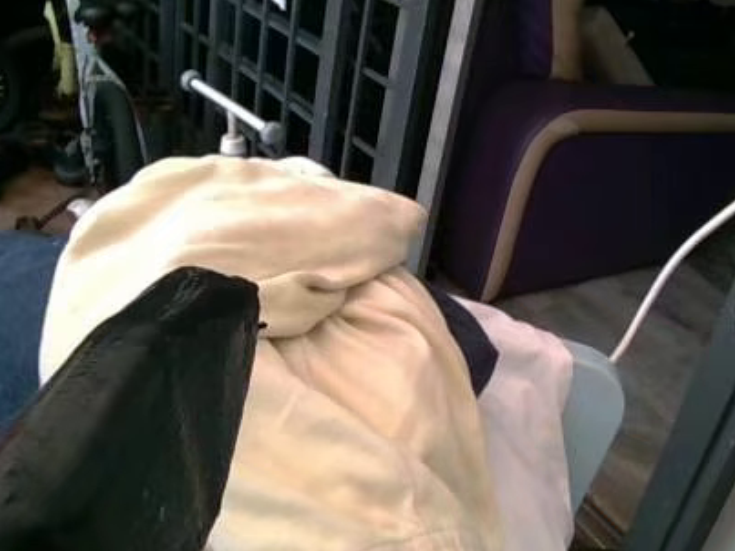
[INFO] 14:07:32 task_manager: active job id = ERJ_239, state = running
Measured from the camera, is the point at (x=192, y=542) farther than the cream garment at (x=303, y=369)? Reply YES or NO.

NO

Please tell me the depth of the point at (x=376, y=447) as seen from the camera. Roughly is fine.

The point at (x=376, y=447) lies at roughly 250 mm from the camera.

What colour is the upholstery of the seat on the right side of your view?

The upholstery is dark purple.

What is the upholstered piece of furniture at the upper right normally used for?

It is normally used for sitting on.

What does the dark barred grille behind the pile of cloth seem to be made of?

It seems to be made of metal.

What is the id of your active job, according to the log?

ERJ_239

